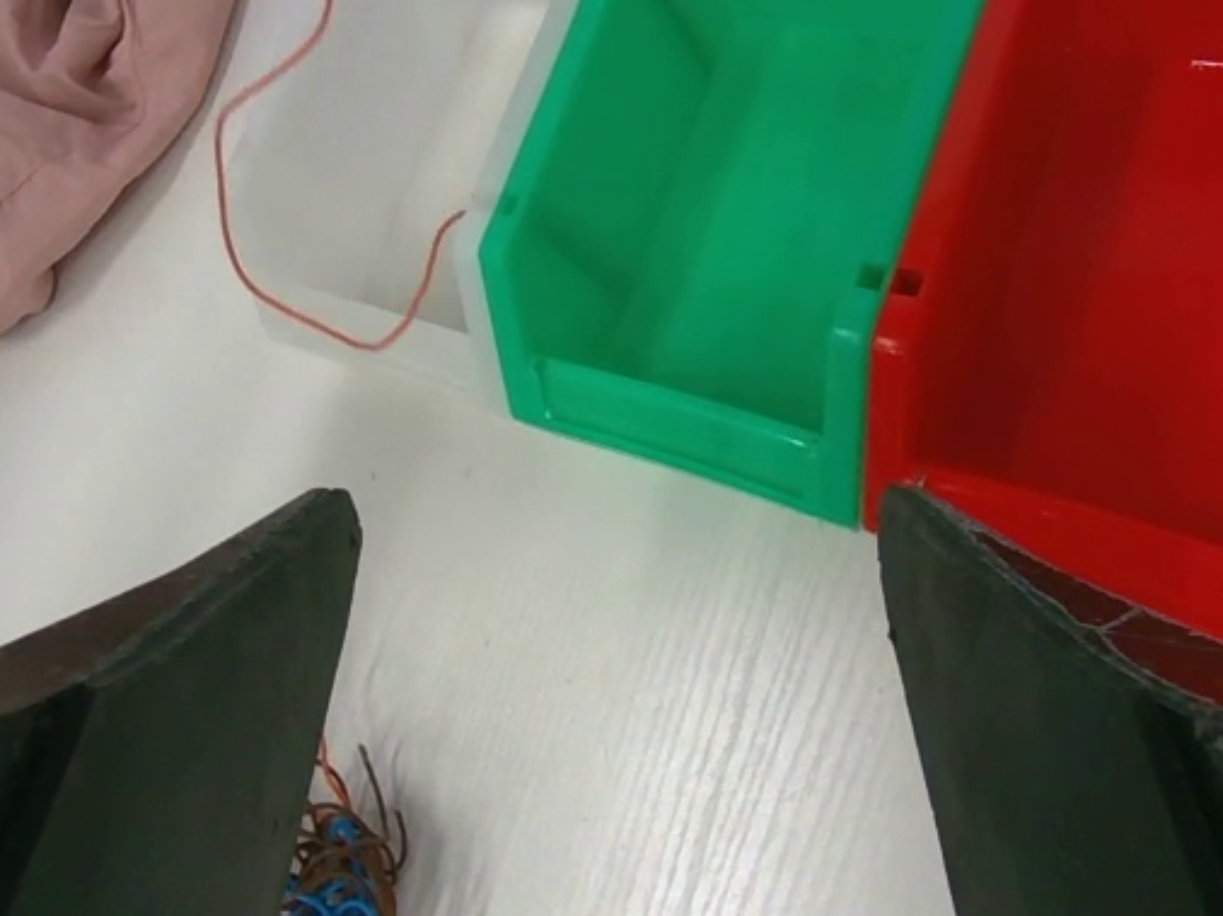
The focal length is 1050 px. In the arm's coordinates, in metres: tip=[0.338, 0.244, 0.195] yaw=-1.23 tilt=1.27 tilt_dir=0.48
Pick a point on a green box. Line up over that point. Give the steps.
Green box: pixel (706, 201)
Going straight down, the gripper lands at: (879, 638)
Offset right in the image ≈ -0.046 m
Offset up in the image ≈ 0.153 m
Image right, in the arm's axes = (cos(yaw), sin(yaw)) = (cos(-1.23), sin(-1.23)) = (0.334, -0.942)
Image up, in the arm's axes = (-sin(yaw), cos(yaw)) = (0.942, 0.334)
Move = offset right × image right + offset up × image up = -0.046 × (0.334, -0.942) + 0.153 × (0.942, 0.334) = (0.129, 0.094) m
Goal = tip + move = (0.338, 0.244) + (0.129, 0.094) = (0.467, 0.338) m
Distance to move = √(0.129² + 0.094²) = 0.160 m
Already lined up (within 0.02 m)? 0.160 ≥ 0.02, so no
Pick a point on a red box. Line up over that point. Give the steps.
Red box: pixel (1200, 383)
Going straight down, the gripper lands at: (879, 638)
Offset right in the image ≈ 0.095 m
Offset up in the image ≈ 0.064 m
Image right, in the arm's axes = (cos(yaw), sin(yaw)) = (cos(-1.23), sin(-1.23)) = (0.334, -0.942)
Image up, in the arm's axes = (-sin(yaw), cos(yaw)) = (0.942, 0.334)
Move = offset right × image right + offset up × image up = 0.095 × (0.334, -0.942) + 0.064 × (0.942, 0.334) = (0.092, -0.068) m
Goal = tip + move = (0.338, 0.244) + (0.092, -0.068) = (0.430, 0.176) m
Distance to move = √(0.092² + (-0.068)²) = 0.114 m
Already lined up (within 0.02 m)? 0.114 ≥ 0.02, so no
